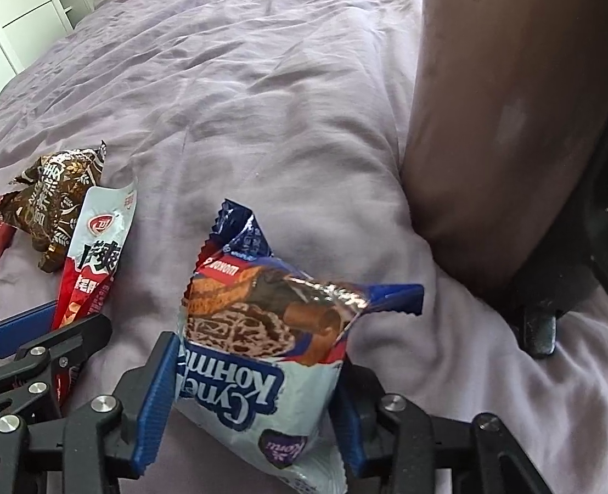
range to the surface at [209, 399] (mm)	90
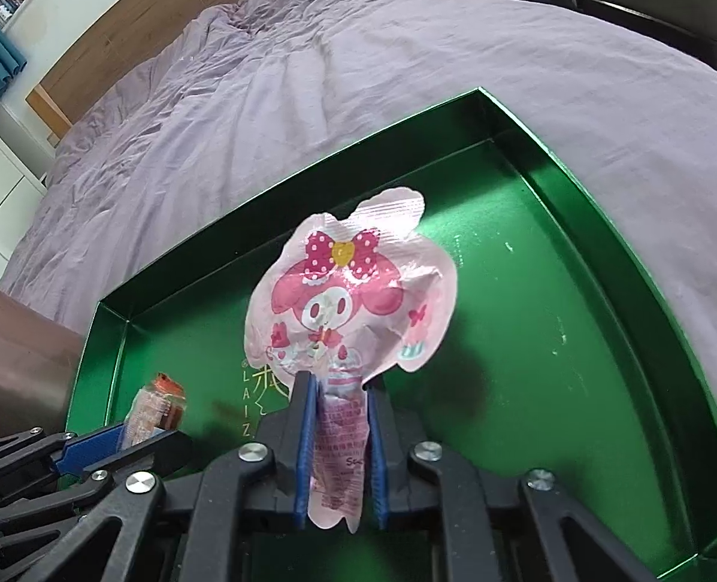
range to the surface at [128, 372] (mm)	216
